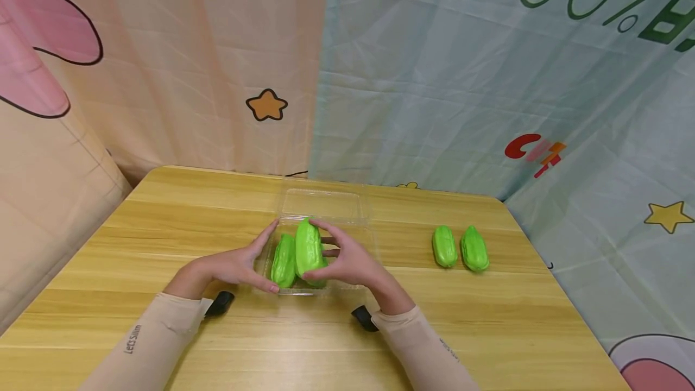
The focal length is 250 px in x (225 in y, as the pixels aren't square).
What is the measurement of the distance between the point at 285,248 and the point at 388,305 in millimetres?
223

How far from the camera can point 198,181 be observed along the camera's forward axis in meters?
0.632

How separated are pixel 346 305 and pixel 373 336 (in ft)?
0.235

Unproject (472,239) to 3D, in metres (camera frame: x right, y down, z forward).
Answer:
(0.288, 0.113, 0.592)

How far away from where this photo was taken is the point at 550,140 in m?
0.669

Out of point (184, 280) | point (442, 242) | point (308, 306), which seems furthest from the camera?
point (442, 242)

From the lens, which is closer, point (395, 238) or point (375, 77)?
point (375, 77)

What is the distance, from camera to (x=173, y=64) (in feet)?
1.594

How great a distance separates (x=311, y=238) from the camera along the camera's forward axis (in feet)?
1.412

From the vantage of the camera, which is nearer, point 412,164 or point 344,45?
point 344,45

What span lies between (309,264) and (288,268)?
69 mm

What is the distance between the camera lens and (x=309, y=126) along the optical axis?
2.004 ft

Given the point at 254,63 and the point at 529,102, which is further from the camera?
the point at 529,102

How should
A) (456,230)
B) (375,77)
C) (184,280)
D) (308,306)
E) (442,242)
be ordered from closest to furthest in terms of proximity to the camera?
(184,280) < (308,306) < (375,77) < (442,242) < (456,230)

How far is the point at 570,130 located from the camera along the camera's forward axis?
2.121 feet

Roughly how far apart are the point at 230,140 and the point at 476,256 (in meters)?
0.655

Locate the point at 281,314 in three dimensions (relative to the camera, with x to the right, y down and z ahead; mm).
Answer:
(-120, 231, 444)

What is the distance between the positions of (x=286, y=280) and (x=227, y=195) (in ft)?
1.005

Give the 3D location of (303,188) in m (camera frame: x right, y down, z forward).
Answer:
(-0.123, -0.023, 0.678)

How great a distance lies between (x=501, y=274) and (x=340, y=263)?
0.424 meters

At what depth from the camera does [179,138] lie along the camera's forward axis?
2.012 ft

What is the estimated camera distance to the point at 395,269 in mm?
545

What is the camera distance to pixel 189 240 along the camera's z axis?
0.523 metres
